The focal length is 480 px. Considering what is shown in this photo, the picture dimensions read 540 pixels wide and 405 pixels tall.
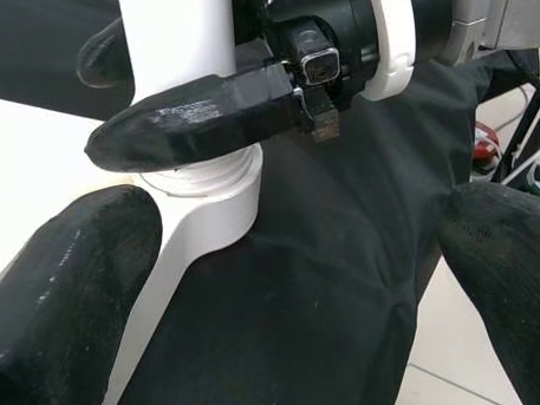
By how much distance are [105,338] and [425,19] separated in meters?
0.151

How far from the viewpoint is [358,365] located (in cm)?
20.7

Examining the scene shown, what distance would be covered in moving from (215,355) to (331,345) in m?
0.050

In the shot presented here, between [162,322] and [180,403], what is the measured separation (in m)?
0.035

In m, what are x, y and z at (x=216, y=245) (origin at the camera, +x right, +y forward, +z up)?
(-0.025, 0.232, -0.021)

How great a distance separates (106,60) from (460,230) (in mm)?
170

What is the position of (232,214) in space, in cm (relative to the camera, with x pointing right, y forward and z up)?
(-1.7, 22.3, -0.6)

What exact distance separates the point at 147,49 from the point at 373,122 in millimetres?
172

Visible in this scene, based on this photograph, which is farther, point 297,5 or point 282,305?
point 282,305

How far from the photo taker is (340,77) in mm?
161

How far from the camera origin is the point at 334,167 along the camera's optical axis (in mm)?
274

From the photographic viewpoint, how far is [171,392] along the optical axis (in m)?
0.195

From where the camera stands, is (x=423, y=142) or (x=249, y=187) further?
(x=423, y=142)

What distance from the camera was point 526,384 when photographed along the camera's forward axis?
0.075 metres

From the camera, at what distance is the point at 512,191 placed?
85 mm

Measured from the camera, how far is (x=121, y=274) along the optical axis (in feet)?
0.263

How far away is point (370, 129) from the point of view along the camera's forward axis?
0.965 ft

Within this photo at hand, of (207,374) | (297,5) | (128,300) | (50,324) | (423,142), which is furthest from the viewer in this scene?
(423,142)

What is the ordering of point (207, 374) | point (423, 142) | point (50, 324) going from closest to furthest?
point (50, 324) → point (207, 374) → point (423, 142)

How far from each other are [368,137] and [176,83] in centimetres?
15.3

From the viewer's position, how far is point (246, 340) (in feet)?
0.686

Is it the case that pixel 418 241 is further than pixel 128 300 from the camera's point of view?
Yes

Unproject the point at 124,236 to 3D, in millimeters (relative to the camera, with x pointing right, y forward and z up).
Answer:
(-25, 82, -6)
